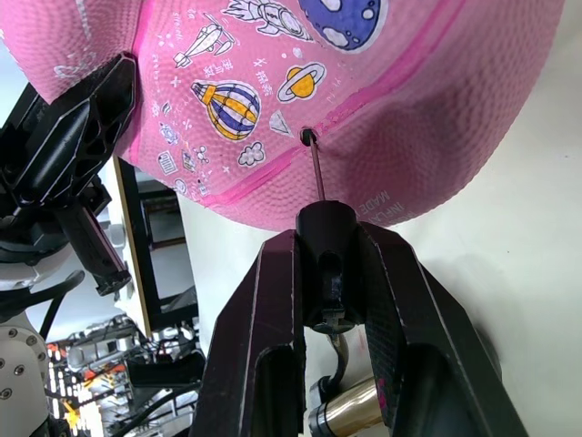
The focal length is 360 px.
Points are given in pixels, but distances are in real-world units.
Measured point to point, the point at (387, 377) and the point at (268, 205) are 81 mm apart.
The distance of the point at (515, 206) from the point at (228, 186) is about 116 mm.
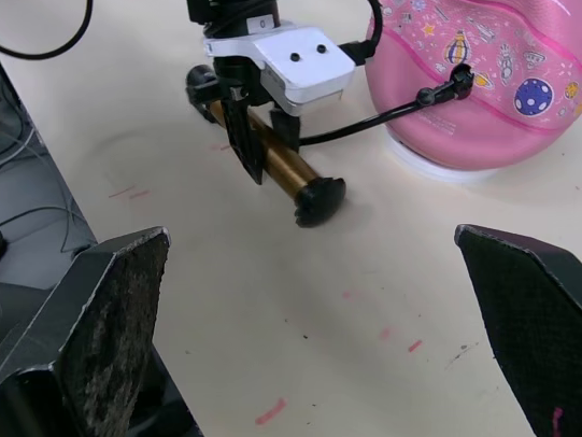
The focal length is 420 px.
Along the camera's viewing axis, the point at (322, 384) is 250 mm out.
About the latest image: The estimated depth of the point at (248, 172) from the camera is 338 mm.
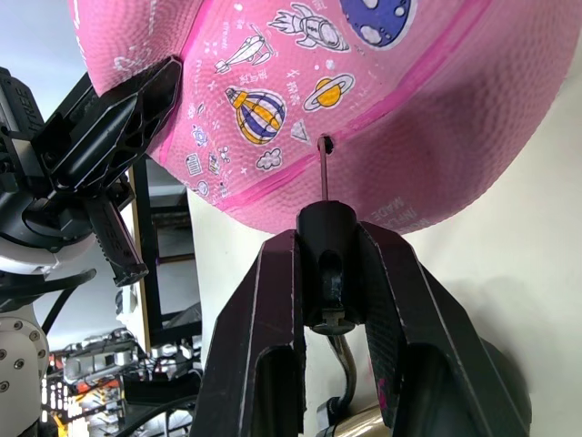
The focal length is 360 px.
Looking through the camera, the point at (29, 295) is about 181 mm away.
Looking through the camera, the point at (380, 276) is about 72 mm away.
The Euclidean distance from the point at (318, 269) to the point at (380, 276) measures 17 mm.
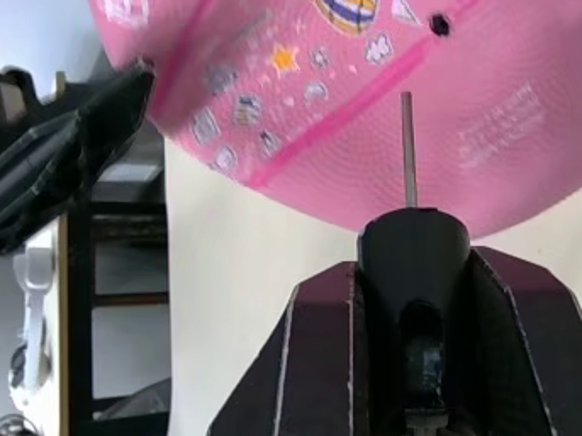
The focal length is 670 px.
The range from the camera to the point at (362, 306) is 84 mm.
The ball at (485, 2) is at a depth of 149 mm.
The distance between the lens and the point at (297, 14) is 180 mm.
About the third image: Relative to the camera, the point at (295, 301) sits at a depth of 66 mm.
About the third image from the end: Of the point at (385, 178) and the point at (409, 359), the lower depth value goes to the point at (409, 359).
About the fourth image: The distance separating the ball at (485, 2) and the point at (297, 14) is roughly 53 mm.
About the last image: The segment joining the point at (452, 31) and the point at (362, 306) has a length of 98 mm.
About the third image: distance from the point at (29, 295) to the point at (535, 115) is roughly 229 mm
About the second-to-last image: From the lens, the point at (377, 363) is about 72 mm away.
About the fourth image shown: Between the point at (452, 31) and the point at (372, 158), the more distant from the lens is the point at (372, 158).
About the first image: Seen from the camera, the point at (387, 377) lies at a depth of 67 mm.
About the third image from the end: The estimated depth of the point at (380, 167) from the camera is 365 mm.
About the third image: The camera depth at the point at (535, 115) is 91 mm.
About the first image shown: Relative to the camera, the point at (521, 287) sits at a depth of 147 mm.
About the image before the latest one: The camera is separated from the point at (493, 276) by 161 mm.
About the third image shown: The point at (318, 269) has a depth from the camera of 84 mm.
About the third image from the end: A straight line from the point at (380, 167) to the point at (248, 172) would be 114 mm long.
